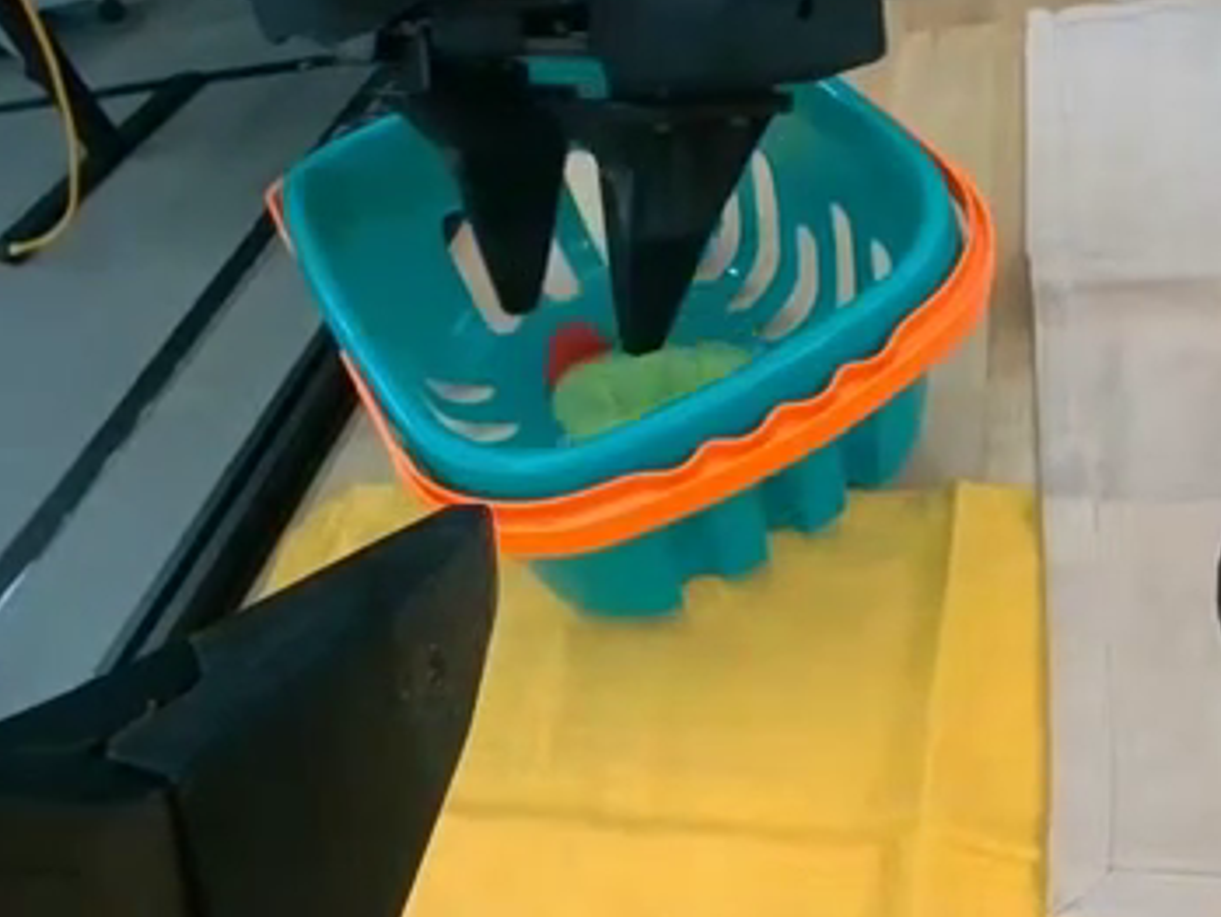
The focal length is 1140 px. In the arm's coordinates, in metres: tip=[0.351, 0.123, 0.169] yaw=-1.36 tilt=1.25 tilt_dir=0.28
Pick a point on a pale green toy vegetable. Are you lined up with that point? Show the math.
Pale green toy vegetable: pixel (617, 386)
Spot straight below the gripper: below the image
Error right in the image ≈ -0.091 m
Error up in the image ≈ 0.213 m
Image right, in the arm's axes = (cos(yaw), sin(yaw)) = (cos(-1.36), sin(-1.36)) = (0.209, -0.978)
Image up, in the arm's axes = (-sin(yaw), cos(yaw)) = (0.978, 0.209)
Move = error right × image right + error up × image up = -0.091 × (0.209, -0.978) + 0.213 × (0.978, 0.209) = (0.189, 0.134) m
Target = tip + move = (0.351, 0.123) + (0.189, 0.134) = (0.540, 0.257) m
Length of the move = √(0.189² + 0.134²) = 0.232 m
Lined up (within 0.02 m)? 0.232 ≥ 0.02, so no
